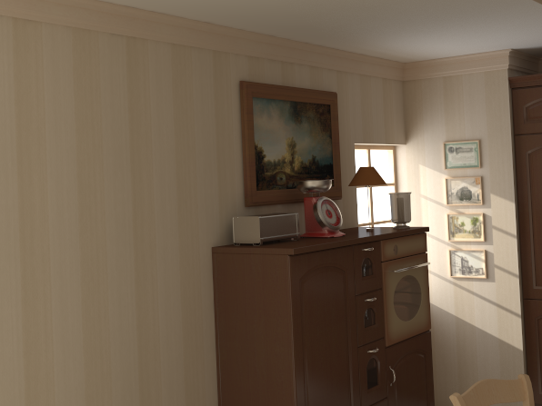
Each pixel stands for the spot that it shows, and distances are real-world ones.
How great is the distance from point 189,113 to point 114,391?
1.38 meters

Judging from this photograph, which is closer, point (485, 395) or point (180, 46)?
point (485, 395)

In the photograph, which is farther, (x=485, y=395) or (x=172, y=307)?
(x=172, y=307)

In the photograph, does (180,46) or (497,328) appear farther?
(497,328)

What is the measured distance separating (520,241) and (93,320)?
3.23 m

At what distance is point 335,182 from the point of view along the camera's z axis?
5.09 m

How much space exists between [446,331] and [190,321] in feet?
8.26

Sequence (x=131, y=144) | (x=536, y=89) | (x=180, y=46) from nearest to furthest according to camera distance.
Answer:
(x=131, y=144) < (x=180, y=46) < (x=536, y=89)

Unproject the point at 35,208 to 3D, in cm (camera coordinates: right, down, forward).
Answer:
(-96, 2, 325)

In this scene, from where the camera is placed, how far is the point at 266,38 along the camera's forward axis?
4526 millimetres

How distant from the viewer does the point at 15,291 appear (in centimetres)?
317

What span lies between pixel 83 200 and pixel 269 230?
107cm

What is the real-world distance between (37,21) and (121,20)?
1.52 ft

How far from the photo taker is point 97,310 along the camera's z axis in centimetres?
351

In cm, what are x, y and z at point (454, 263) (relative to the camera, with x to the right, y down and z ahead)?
(130, 43, 581)

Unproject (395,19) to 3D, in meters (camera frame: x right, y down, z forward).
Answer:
(0.66, -0.97, 4.24)

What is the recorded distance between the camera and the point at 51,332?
3310mm

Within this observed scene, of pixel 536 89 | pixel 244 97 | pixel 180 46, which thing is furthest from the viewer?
pixel 536 89

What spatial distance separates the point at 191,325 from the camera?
4.01m

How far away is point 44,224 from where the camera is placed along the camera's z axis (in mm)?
3284

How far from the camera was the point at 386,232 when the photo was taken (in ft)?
15.6

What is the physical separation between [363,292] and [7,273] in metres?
2.01

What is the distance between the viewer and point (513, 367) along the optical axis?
5604mm
